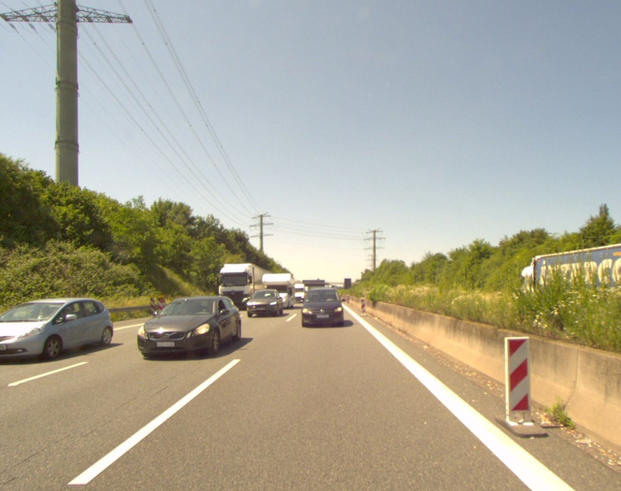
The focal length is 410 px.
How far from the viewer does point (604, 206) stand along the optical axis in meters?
46.2

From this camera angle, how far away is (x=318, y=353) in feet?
34.1

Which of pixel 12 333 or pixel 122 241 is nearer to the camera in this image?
pixel 12 333

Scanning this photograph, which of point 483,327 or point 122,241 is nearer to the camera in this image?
point 483,327

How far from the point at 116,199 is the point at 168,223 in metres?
8.47

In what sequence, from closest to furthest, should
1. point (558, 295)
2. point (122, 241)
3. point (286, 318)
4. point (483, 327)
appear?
point (558, 295) → point (483, 327) → point (286, 318) → point (122, 241)

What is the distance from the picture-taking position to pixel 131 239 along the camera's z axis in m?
40.4

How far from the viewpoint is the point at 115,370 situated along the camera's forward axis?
909 cm

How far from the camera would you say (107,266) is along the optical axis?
34.3 meters

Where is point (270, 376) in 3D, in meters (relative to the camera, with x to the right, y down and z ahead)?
(-0.78, 2.59, 7.91)

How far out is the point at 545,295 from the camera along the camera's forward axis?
6.04 m

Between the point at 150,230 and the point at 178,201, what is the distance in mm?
29458

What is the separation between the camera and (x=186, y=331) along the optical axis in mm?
9475

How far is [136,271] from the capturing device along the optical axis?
37.5 meters

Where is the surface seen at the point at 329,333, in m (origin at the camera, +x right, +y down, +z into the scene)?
(0.70, 3.29, 14.93)

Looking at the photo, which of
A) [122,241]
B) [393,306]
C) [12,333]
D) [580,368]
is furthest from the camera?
[122,241]

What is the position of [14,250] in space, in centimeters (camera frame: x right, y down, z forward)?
(-1879, 52, 2729)

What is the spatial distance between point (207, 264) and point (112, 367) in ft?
180

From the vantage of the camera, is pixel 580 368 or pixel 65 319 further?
pixel 65 319

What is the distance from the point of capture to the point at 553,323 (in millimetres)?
5978

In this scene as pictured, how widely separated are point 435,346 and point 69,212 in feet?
117

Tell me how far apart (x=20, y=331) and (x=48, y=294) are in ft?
57.2

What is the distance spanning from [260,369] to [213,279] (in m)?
53.3
